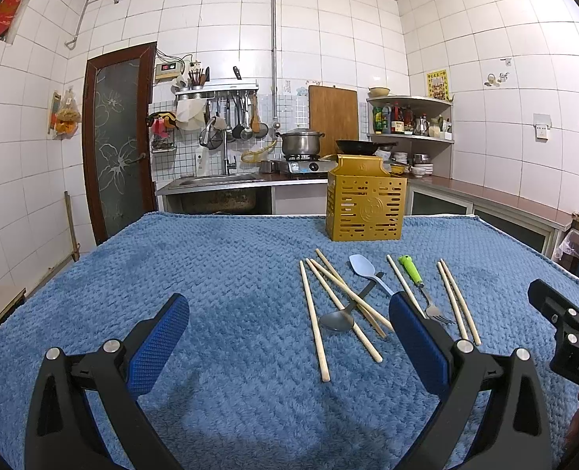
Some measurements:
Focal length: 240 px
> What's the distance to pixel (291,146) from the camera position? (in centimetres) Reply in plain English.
143cm, roughly.
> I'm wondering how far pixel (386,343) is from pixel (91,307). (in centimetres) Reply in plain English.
Somewhere around 37cm.
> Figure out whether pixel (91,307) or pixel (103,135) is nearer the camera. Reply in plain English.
Pixel (91,307), I think.
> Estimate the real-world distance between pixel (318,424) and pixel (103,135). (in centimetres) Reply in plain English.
roughly 212cm
